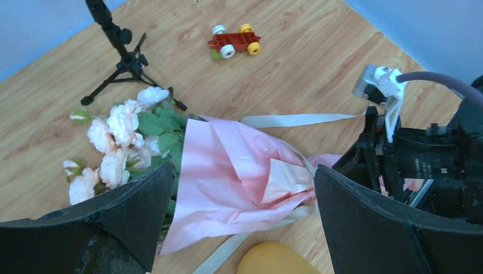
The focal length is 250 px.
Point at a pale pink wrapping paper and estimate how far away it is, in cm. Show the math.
Location: (247, 179)
Endpoints: (178, 183), (294, 208)
Size in pixels = sqrt((294 - 178)^2 + (208 - 183)^2) = 119 px
Physical size: about 18.5 cm
Distance = focal length * physical size / size in pixels = 250 * 18.5 / 119 = 38.9 cm
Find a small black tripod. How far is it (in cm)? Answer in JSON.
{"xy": [119, 36], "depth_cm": 35.1}
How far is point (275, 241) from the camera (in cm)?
44.4
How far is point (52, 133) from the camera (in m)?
0.447
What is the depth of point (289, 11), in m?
0.583
